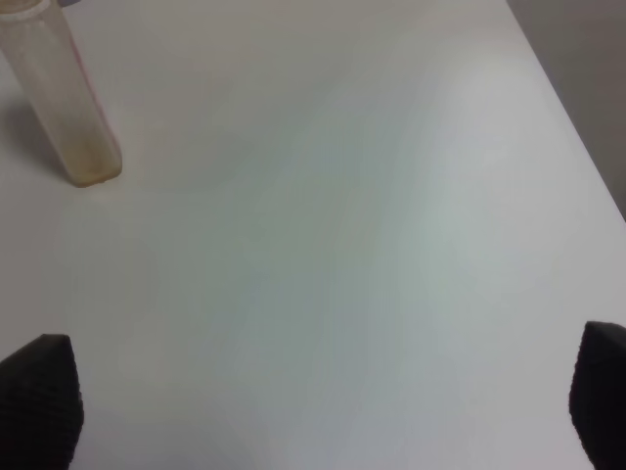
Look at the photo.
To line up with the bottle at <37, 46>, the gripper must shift left.
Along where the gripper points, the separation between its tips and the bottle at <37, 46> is 28 cm.
